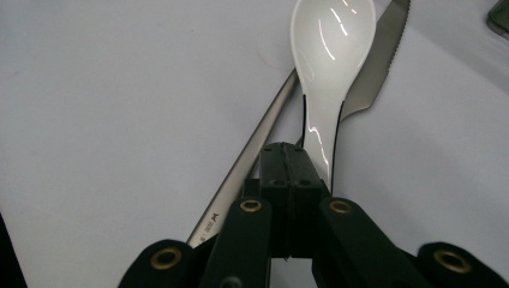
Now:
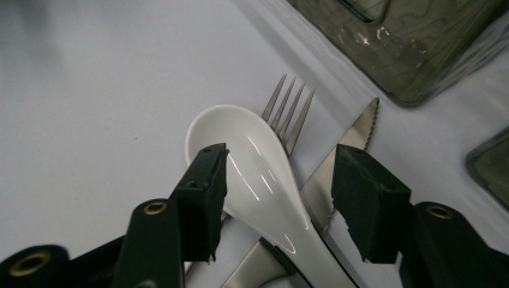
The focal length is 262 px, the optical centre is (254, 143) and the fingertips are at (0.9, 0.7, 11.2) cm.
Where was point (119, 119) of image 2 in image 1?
[170, 16]
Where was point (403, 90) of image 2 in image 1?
out of view
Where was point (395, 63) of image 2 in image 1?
out of view
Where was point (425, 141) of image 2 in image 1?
[451, 9]
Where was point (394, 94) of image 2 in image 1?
out of view
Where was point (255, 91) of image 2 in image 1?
out of view
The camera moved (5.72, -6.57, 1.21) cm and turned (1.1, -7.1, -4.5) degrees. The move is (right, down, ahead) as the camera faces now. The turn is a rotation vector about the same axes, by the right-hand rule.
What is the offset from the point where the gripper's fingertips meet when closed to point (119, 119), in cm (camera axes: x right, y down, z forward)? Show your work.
Match in image 1: (170, 16)
Lens distortion: small
Corrected for the turn = (170, 16) rotated by (-1.1, 7.1, 4.5) degrees = (215, 21)
Shift in y = 21 − 119 = -98 px
Pixels from centre = 21 − 143 = -122 px
Depth = (focal length × move down − pixels from centre × move ahead) ÷ shift = (262 × (-6.57) − (-122) × 1.21) ÷ (-98) = (-1721.34 − (-147.62)) ÷ (-98) = -1573.72 ÷ (-98) = 16.1 cm
Right of the camera = (x − centre x) × depth ÷ focal length = (119 − 254) × 16.1 ÷ 262 = -8.3 cm
Down from the camera = (y − centre y) × depth ÷ focal length = (119 − 143) × 16.1 ÷ 262 = -1.5 cm
From the fingertips = (right, down, depth) − fingertips = (-8.3, -1.5, 16.1) − (0.9, 0.7, 11.2) = (-9.2, -2.2, 4.9) cm
Would closing now pinch that exact spot? no
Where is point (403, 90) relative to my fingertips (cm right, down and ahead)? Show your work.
Match in image 1: out of view, so can't triangulate
Estimated depth ≈ 12.9 cm
Right of the camera = (x − centre x) × depth ÷ focal length = (403 − 254) × 12.9 ÷ 262 = 7.3 cm
Down from the camera = (y − centre y) × depth ÷ focal length = (90 − 143) × 12.9 ÷ 262 = -2.6 cm
From the fingertips = (right, down, depth) − fingertips = (7.3, -2.6, 12.9) − (0.9, 0.7, 11.2) = (6.4, -3.3, 1.7) cm
Would closing now pinch that exact spot? no
